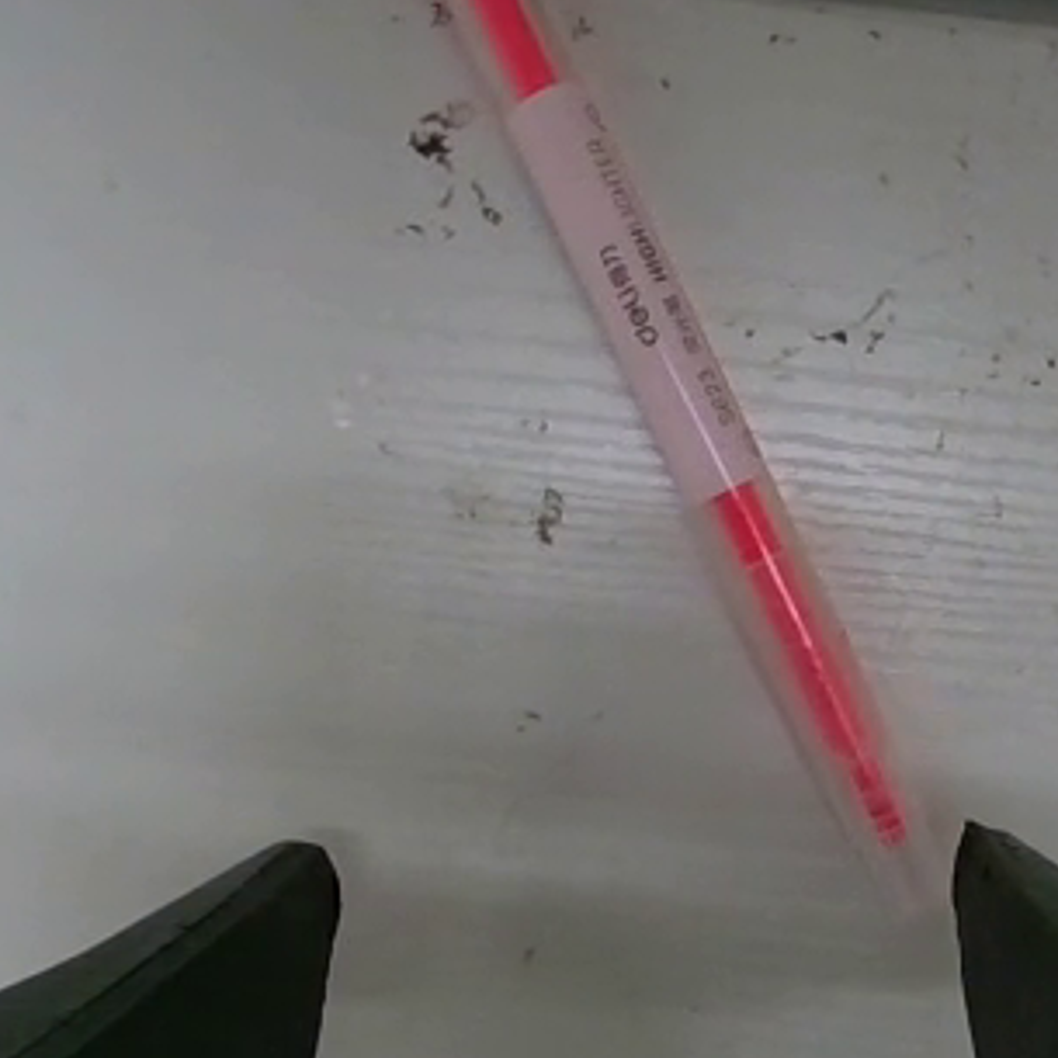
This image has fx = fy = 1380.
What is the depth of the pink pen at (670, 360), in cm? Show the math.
True size ≈ 1.0 cm
Edges: (629, 380), (707, 343)
Size in pixels = sqrt((707 - 629)^2 + (380 - 343)^2) = 86 px
Distance from the camera = focal length * true size / size in pixels = 1380 * 1.0 / 86 = 16.0 cm
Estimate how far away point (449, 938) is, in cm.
16.7
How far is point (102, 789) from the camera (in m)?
0.17
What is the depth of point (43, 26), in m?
0.16
